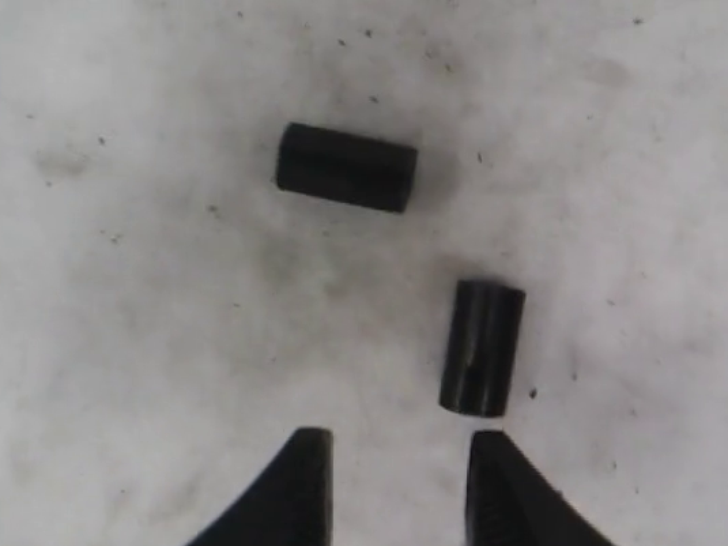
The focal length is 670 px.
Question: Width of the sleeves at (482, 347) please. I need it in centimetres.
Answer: 1.7 cm.

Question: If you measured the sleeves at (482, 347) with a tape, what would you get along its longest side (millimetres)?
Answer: 34 mm.

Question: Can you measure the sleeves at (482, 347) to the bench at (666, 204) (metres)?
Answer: 0.063 m.

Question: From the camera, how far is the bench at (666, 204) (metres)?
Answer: 0.179 m.

